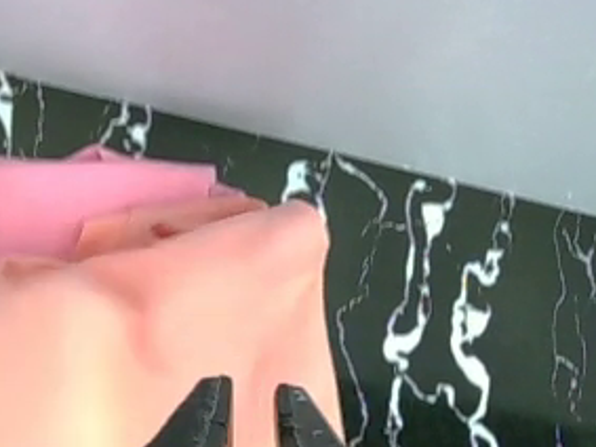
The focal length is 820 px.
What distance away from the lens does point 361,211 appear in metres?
0.45

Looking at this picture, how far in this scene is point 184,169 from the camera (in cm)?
39.4

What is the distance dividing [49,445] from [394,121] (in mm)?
222

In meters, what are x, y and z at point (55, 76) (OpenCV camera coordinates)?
(-0.119, -0.071, 0.406)

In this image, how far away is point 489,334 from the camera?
1.494 ft

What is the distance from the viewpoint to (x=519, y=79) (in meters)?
0.36

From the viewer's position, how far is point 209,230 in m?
0.35

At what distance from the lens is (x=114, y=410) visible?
1.075 feet

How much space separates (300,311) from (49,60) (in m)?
0.17

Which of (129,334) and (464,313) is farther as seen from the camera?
(464,313)

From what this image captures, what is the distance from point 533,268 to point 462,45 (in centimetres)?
18.1

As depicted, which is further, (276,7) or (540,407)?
(540,407)

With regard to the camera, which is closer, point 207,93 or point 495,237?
point 207,93

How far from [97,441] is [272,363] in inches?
3.23

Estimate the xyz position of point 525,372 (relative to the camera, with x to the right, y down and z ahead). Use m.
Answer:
(0.126, 0.083, 0.456)

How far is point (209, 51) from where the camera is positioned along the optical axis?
0.36 meters

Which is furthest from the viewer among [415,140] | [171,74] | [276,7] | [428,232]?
[428,232]

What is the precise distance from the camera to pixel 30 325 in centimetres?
31.5

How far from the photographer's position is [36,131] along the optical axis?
403 millimetres

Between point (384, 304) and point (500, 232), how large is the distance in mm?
86

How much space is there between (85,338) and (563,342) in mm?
279

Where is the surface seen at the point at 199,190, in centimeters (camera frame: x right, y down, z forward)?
(-4.7, -1.5, 39.0)

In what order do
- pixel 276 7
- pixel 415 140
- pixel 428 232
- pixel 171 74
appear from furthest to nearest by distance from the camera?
1. pixel 428 232
2. pixel 415 140
3. pixel 171 74
4. pixel 276 7
